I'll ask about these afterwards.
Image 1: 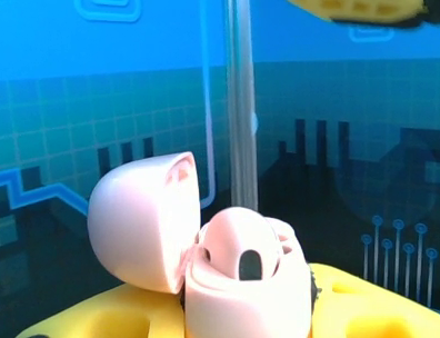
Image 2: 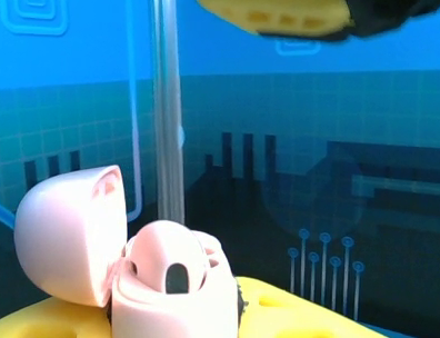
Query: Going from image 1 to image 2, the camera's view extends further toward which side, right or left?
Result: right
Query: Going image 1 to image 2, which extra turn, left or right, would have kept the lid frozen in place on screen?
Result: left
